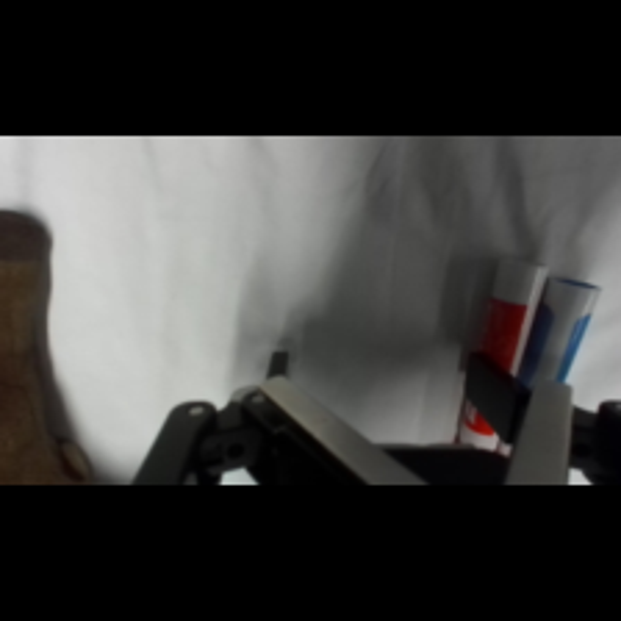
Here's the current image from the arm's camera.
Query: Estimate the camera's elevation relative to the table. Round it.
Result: 15 cm
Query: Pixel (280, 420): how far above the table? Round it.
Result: 7 cm
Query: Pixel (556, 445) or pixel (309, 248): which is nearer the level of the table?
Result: pixel (309, 248)
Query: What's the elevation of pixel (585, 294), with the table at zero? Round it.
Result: 2 cm
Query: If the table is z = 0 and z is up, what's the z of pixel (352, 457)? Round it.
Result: 9 cm
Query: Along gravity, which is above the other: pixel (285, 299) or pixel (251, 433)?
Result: pixel (251, 433)
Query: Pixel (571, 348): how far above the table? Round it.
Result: 2 cm
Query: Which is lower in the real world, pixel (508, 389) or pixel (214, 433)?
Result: pixel (508, 389)
